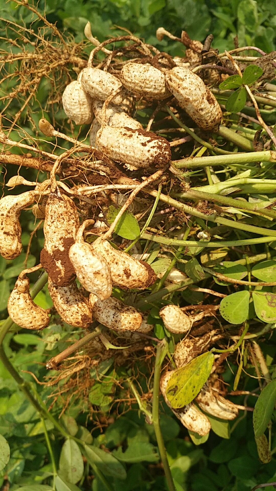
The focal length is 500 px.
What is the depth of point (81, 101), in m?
0.237
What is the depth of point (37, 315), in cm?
22.2
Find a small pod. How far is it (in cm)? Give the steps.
Position in the image: (59, 238)
Edge pixels: (59, 192), (59, 285)
Span in pixels = 285 - 192 = 93 px
Actual span: about 3.9 cm
Distance = focal length * actual span / span in pixels = 500 * 3.9 / 93 = 21.0 cm
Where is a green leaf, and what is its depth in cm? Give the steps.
Position in the image: (189, 380)
Edge pixels: (170, 403), (211, 353)
Span in pixels = sqrt((211 - 170)^2 + (403 - 353)^2) = 65 px
Actual span: about 3.0 cm
Distance = focal length * actual span / span in pixels = 500 * 3.0 / 65 = 23.1 cm
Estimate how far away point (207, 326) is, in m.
0.253
